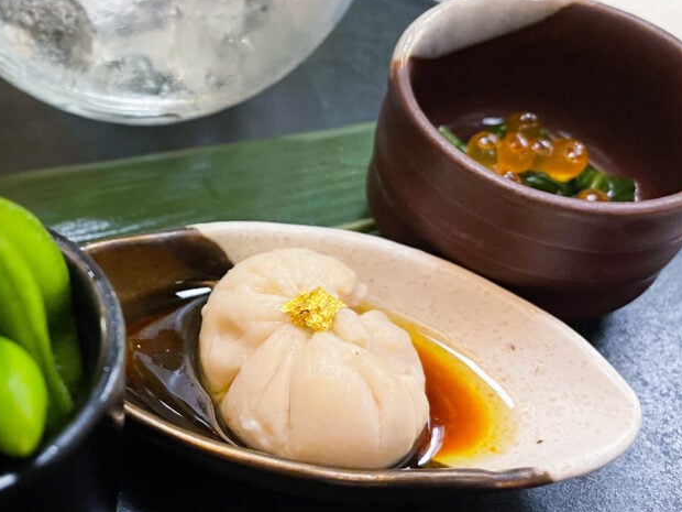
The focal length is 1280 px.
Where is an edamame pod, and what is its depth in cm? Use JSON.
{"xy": [6, 294], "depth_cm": 17.8}
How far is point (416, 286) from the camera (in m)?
0.265
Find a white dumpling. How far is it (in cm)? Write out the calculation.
Location: (309, 366)
Edges: (217, 284), (408, 450)
Apparent size = sqrt((408 - 217)**2 + (450 - 284)**2) = 253 px
True size ~ 4.7 cm
Depth = focal length * true size / apparent size = 1280 * 4.7 / 253 = 23.8 cm
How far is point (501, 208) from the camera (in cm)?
24.8
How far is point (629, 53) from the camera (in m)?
0.283
